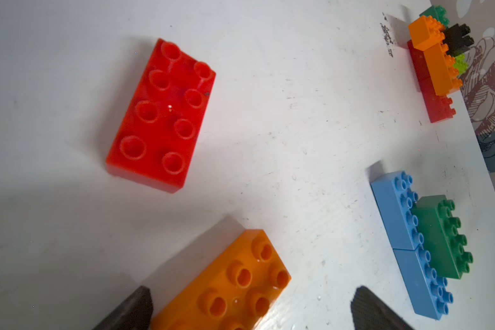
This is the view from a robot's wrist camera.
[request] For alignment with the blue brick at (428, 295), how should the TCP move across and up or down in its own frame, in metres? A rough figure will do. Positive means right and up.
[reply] (0.16, -0.09)
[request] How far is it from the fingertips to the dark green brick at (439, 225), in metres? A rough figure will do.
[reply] 0.19
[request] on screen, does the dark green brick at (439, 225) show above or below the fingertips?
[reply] above
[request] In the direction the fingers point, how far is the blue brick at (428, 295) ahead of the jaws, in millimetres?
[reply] 63
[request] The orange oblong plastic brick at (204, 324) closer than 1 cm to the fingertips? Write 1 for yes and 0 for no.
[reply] 0
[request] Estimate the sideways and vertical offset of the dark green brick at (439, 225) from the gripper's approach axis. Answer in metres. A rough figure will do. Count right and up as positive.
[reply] (0.17, -0.03)
